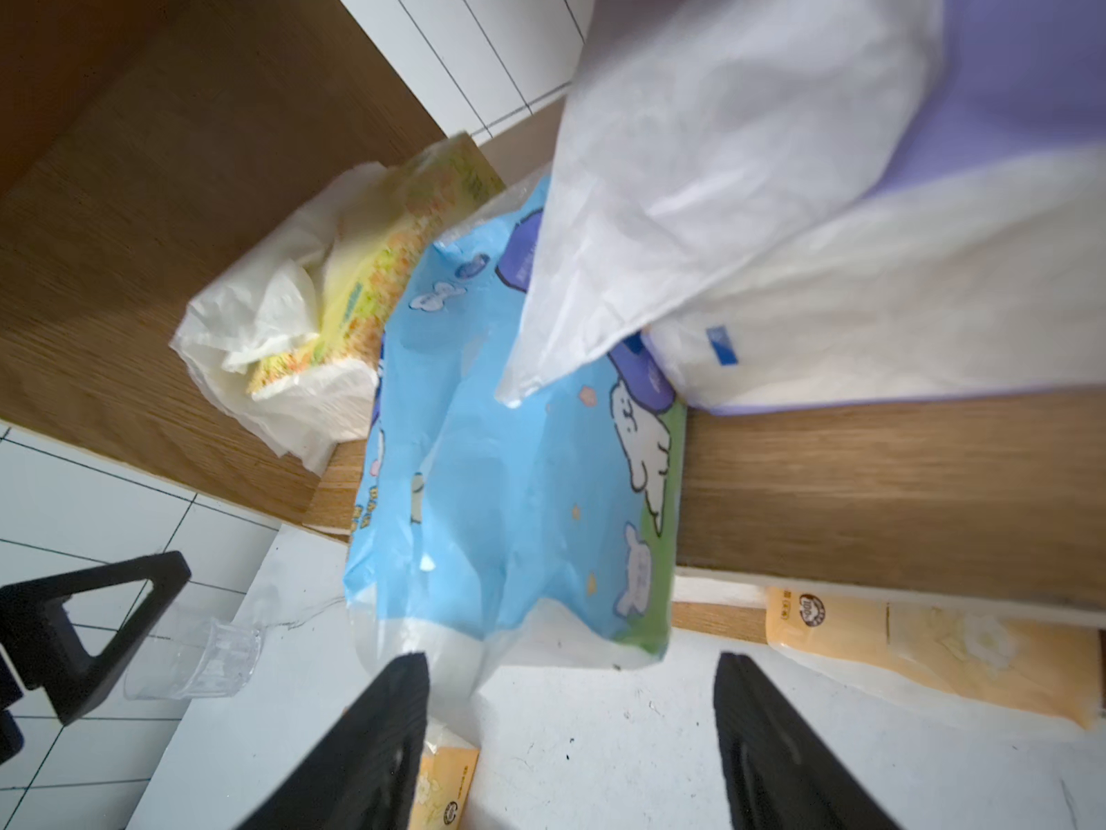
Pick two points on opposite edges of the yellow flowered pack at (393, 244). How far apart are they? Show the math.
True size: about 12.0 cm
Edge pixels: (306, 373), (467, 135)
Size in pixels = sqrt((467 - 306)^2 + (373 - 135)^2) = 287 px
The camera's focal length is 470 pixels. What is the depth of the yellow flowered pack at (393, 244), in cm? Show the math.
Distance from the camera = focal length * true size / size in pixels = 470 * 12.0 / 287 = 19.7 cm
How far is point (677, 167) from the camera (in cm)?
7.6
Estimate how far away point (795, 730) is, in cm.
7.2
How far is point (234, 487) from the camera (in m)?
0.21
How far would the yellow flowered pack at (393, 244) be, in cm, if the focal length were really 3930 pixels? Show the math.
Distance from the camera = focal length * true size / size in pixels = 3930 * 12.0 / 287 = 164.3 cm
